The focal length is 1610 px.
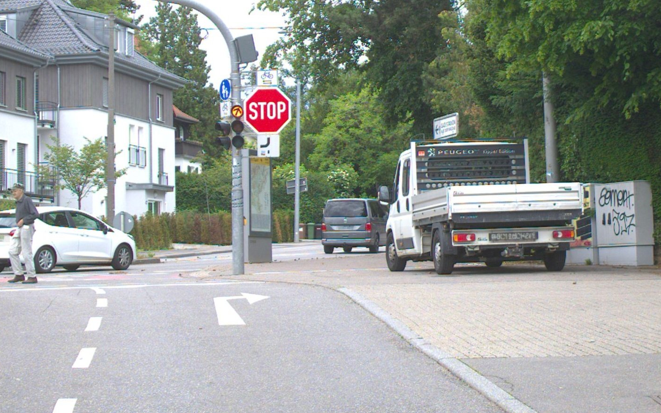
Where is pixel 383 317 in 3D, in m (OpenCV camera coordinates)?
(0.52, 1.07, 15.63)

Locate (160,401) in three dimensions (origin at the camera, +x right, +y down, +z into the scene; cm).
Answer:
(-109, 124, 1032)

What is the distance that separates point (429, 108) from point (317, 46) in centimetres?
334

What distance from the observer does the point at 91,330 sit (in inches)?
581

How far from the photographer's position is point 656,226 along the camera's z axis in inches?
1051

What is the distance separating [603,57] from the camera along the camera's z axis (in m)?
26.6

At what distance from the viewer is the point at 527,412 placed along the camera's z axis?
9621 mm

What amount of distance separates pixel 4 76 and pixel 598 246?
46548mm

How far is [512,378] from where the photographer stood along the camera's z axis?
10.9 meters

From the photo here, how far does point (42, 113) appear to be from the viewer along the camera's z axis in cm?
7355

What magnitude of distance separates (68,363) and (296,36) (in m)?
30.3

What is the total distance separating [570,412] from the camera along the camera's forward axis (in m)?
9.60

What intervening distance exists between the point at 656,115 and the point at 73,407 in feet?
60.9

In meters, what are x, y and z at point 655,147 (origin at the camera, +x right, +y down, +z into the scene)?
(5.43, -0.98, 26.84)

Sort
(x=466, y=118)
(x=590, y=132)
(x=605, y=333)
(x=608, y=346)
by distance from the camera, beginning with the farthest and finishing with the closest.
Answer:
(x=466, y=118)
(x=590, y=132)
(x=605, y=333)
(x=608, y=346)

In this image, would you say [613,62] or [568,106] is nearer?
[613,62]

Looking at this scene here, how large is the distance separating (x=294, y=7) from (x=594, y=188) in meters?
18.3

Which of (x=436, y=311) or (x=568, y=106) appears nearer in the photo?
(x=436, y=311)

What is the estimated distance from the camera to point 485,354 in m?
12.4

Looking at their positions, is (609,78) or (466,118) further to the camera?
(466,118)

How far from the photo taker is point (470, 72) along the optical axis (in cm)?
3731

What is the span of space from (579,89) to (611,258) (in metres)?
3.20

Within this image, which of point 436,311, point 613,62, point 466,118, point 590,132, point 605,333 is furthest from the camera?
point 466,118
